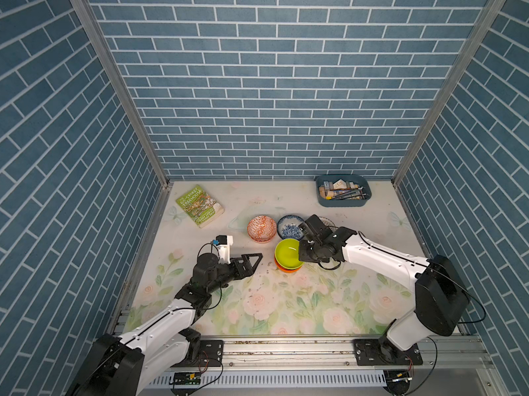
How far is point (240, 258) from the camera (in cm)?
84.3
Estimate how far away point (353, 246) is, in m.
0.583
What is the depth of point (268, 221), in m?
1.000
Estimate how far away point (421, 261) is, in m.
0.488
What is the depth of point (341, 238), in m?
0.619
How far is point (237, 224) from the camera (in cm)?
107.1
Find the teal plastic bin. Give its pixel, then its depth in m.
(332, 190), 1.148 m
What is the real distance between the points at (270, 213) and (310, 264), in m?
0.298
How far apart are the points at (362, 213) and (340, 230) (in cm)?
49.7
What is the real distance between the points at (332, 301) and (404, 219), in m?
0.529
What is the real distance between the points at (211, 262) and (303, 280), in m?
0.400
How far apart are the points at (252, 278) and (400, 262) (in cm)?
55.1
